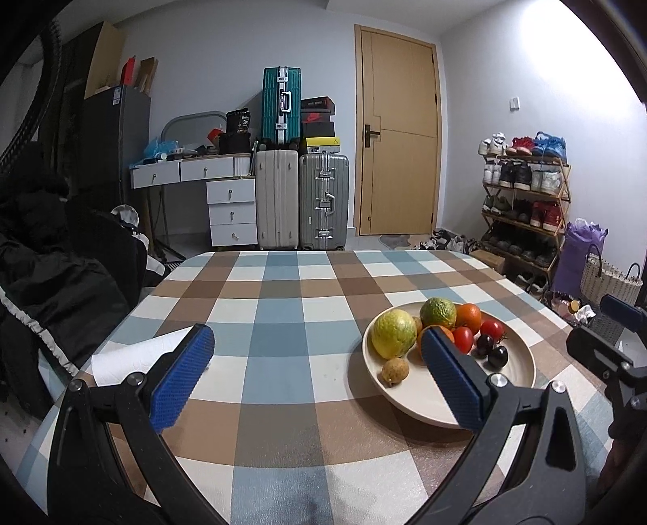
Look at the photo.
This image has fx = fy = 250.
[request] I'd like the distance from the camera to the yellow-green fruit at (x=393, y=332). Report lengths in meters.
[reply] 0.22 meters
[request] How far do you reckon point (x=319, y=188) is from the white paper towel at (x=138, y=355)? Report lengths in meters.
[reply] 1.62 meters
[request] Depth estimate for the cream plate at (x=514, y=376), please. Report lengths in meters.
[reply] 0.18 meters
[request] I'm checking: the shoe rack at (x=526, y=210) further than 0.59 meters from the camera? Reply YES or NO.
[reply] YES
[request] How far do you reckon the green-orange fruit at (x=438, y=312) is from the cream plate at (x=514, y=376)? Report lengths in meters.
[reply] 0.12 meters
[request] camera to the white paper towel at (x=138, y=355) distance pls
Report lengths in meters.
[reply] 0.17 meters
[request] Checking: how far is the green-orange fruit at (x=438, y=312) from my camera right now? Report lengths in meters.
[reply] 0.25 meters
